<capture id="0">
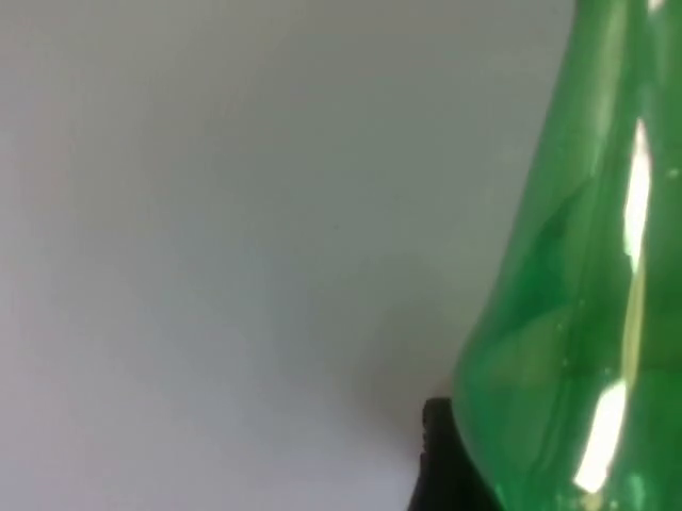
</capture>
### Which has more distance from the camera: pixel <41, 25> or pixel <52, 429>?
Pixel <52, 429>

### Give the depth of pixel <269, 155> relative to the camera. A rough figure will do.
Roughly 11 centimetres

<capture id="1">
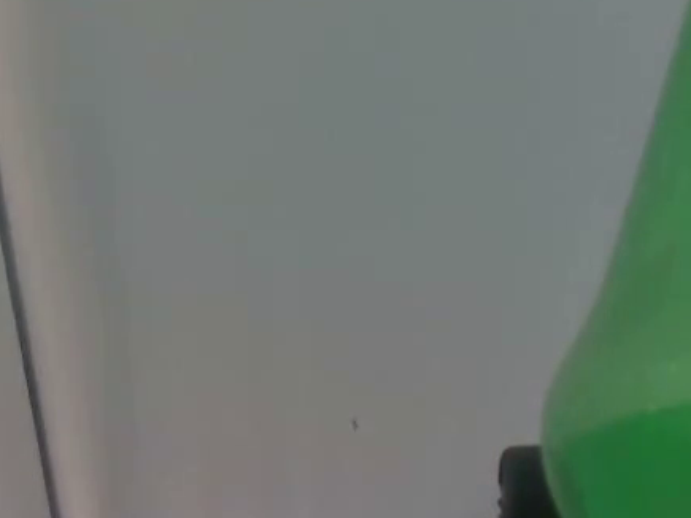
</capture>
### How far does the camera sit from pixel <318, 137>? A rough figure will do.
Roughly 33 centimetres

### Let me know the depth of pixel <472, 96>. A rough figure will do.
Roughly 37 centimetres

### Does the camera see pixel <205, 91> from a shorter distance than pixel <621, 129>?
Yep

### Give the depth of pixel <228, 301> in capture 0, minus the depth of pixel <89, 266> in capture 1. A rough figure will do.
-18 centimetres

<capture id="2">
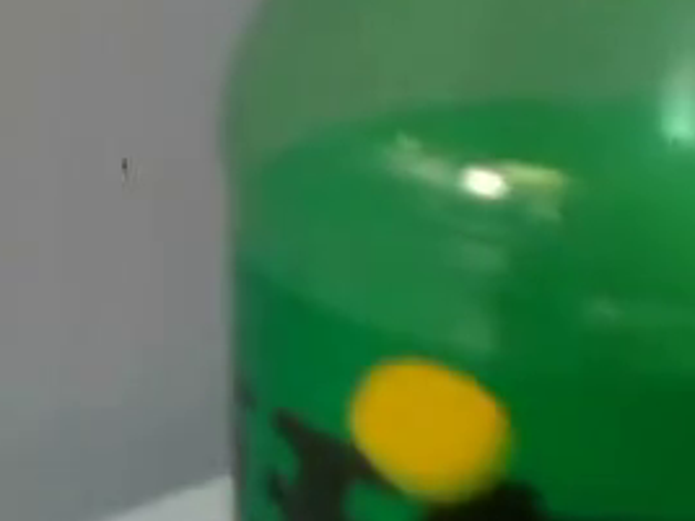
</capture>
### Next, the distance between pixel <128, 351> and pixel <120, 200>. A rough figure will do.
Roughly 4 centimetres

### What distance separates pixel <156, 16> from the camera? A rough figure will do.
Roughly 38 centimetres

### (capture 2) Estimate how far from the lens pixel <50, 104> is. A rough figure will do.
Roughly 37 centimetres

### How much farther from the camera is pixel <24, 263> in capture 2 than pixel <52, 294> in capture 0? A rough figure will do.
27 centimetres

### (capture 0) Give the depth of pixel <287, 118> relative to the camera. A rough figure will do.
Roughly 11 centimetres

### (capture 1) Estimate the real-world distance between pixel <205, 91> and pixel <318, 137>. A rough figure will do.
Roughly 4 centimetres

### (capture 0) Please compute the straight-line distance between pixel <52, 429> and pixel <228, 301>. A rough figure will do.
Roughly 4 centimetres

